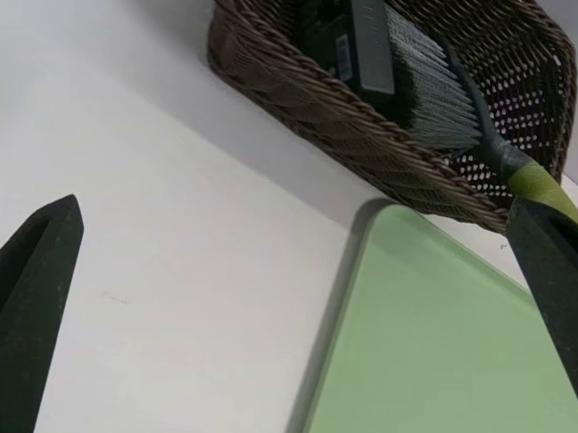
Query: How far from the camera would you say the spot at (456, 305) is? [inches]
Result: Around 19.4 inches.
Query: i need the depth for the spot at (515, 39)
[inches]
Result: Around 19.3 inches.
Query: what is distance of the spot at (402, 175) to the camera
[inches]
Result: Around 16.9 inches.
Query: What is the depth value of the spot at (456, 400)? [inches]
Result: Around 18.4 inches.
Query: what depth is the spot at (327, 418) at
[inches]
Result: Around 15.6 inches.
Query: Can you estimate how far the spot at (515, 39) is from the spot at (327, 418)? [inches]
Result: Around 13.4 inches.
Query: Please give distance of the spot at (507, 263) from the spot at (402, 175). [inches]
Result: Around 7.2 inches.
Query: how far is the spot at (456, 400) from the spot at (456, 305) in real life
[inches]
Result: Around 3.1 inches.
